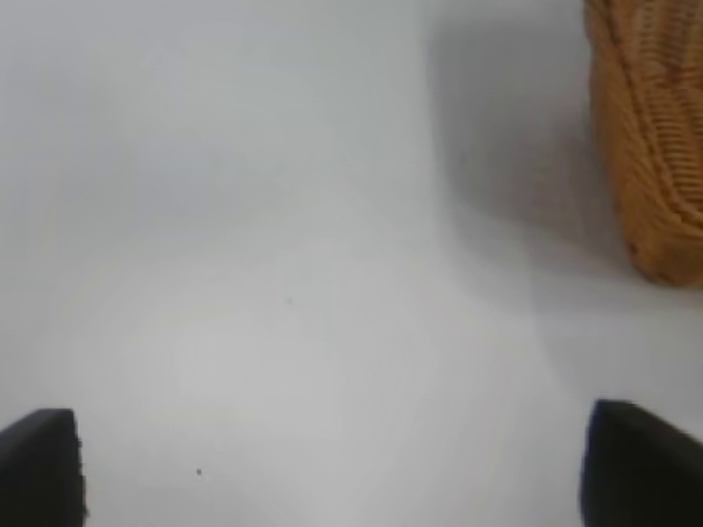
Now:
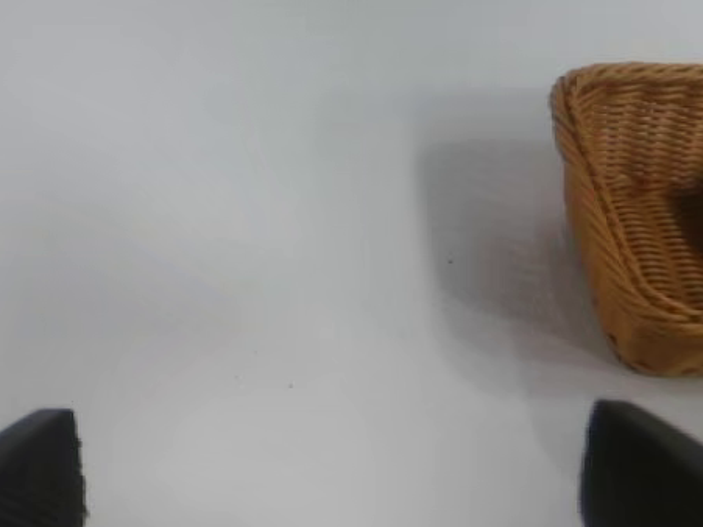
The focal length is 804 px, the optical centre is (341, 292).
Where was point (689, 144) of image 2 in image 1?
out of view
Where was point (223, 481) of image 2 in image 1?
[217, 396]
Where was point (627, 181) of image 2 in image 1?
[659, 69]
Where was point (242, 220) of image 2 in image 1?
[234, 107]
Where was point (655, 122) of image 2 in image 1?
[695, 1]
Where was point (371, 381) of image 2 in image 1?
[373, 290]
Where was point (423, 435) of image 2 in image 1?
[427, 349]
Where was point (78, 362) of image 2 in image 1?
[60, 266]
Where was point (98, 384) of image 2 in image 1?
[83, 291]
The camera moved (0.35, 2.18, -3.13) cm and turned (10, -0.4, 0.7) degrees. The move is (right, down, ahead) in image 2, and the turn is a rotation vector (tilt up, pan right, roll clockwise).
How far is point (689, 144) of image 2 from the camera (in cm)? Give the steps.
Same point in image 1: out of view, so can't triangulate
Depth by eye ~ 49.4 cm
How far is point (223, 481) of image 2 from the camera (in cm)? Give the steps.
Same point in image 1: (217, 396)
Lens distortion: small
Corrected for the turn = (217, 396) rotated by (-10, 0.4, -0.7) degrees = (220, 545)
Shift in y = 545 - 481 = 64 px
Pixels from centre = 545 - 292 = 253 px
Depth = (focal length * move down - pixels from centre * move ahead) / shift = (804 * 2.18 - 253 * (-3.13)) / 64 = (1752.72 - (-791.89)) / 64 = 2544.61 / 64 = 39.8 cm
